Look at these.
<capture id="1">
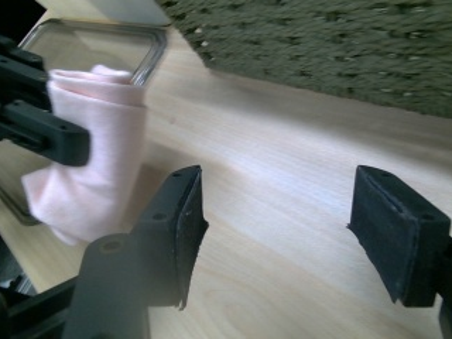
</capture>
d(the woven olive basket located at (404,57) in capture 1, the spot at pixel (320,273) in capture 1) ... 97 mm.
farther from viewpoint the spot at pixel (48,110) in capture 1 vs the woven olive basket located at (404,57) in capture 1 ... The spot at pixel (48,110) in capture 1.
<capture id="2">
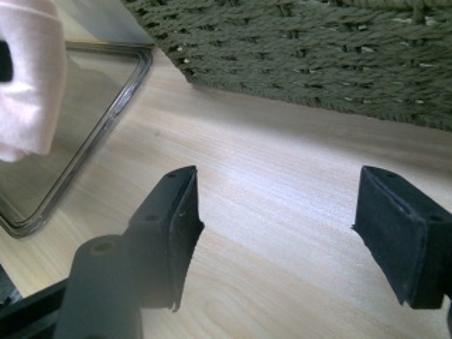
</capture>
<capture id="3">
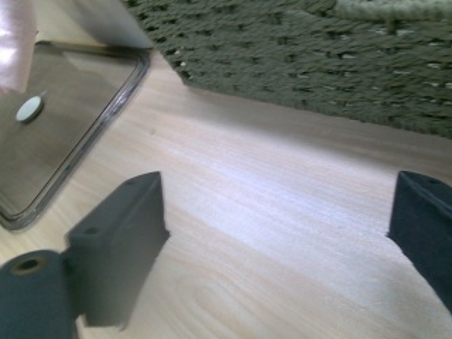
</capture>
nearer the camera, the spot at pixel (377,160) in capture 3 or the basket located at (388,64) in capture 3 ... The basket located at (388,64) in capture 3.
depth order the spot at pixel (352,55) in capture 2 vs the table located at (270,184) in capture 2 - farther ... The table located at (270,184) in capture 2.
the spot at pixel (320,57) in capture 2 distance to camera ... 140 mm.
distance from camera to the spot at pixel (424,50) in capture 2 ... 106 mm.
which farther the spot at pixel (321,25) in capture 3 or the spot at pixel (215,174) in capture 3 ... The spot at pixel (215,174) in capture 3.
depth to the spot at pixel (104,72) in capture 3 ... 341 mm.
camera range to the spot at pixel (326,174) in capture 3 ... 164 mm.
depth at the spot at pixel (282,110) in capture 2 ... 189 mm.
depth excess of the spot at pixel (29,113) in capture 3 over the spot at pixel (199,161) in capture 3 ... 153 mm.
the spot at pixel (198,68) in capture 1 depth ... 240 mm.
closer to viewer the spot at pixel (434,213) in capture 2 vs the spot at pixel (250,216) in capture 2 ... The spot at pixel (434,213) in capture 2.
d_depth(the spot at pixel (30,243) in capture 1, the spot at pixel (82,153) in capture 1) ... 89 mm.
